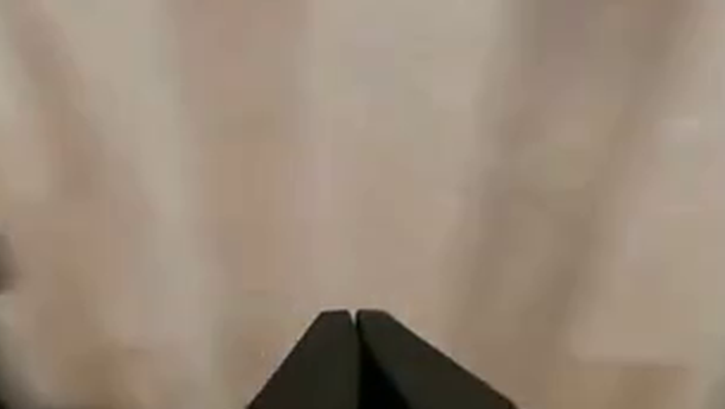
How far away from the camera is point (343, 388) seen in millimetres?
79

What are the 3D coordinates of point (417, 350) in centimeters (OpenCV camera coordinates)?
(0.6, 1.7, 9.1)

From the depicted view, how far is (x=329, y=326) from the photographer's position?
9.8 centimetres

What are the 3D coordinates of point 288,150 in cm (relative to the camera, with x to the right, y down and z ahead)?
(-2.3, -1.6, 22.9)

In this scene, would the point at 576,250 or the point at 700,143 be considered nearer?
the point at 700,143

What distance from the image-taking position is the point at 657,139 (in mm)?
216

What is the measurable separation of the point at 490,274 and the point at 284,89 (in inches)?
3.69

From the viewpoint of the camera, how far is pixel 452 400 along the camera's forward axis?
3.06 inches

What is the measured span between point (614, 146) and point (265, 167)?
0.325 ft

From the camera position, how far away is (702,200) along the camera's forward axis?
229mm

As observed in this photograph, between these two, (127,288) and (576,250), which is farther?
(127,288)

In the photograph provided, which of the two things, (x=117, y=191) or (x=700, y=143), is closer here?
(x=700, y=143)

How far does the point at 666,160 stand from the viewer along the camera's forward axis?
221 millimetres

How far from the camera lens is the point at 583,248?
0.25m

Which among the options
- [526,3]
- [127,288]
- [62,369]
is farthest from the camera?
[62,369]

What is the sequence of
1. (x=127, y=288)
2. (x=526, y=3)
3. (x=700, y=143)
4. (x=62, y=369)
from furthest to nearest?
(x=62, y=369) → (x=127, y=288) → (x=700, y=143) → (x=526, y=3)

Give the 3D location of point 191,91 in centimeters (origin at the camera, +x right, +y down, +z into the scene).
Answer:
(-4.9, -3.2, 21.8)

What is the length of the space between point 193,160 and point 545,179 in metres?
0.10

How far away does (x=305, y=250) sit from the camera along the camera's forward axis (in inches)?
10.14

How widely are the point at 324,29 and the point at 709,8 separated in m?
0.09

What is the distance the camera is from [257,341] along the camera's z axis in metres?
0.29

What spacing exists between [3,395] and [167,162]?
181 mm

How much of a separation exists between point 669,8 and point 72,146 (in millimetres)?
170
